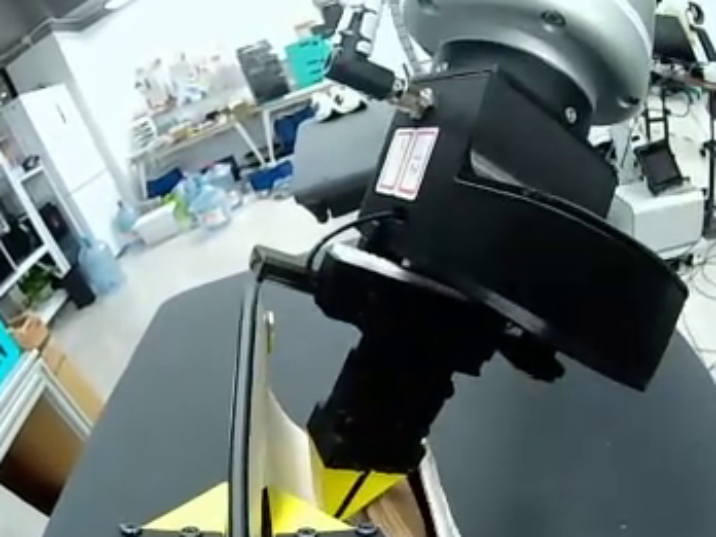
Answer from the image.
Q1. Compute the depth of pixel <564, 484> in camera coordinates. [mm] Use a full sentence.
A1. The distance from the camera to pixel <564, 484> is 283 millimeters.

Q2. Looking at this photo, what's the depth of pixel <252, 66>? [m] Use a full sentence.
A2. Looking through the camera, pixel <252, 66> is about 4.356 meters away.

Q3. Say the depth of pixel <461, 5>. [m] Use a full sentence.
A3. The camera sees pixel <461, 5> at a depth of 0.125 meters.

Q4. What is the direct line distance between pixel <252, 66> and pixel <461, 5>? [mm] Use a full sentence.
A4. The distance from pixel <252, 66> to pixel <461, 5> is 4872 millimeters.

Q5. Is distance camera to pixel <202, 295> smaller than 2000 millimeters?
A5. yes

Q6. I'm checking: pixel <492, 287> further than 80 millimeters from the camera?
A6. yes

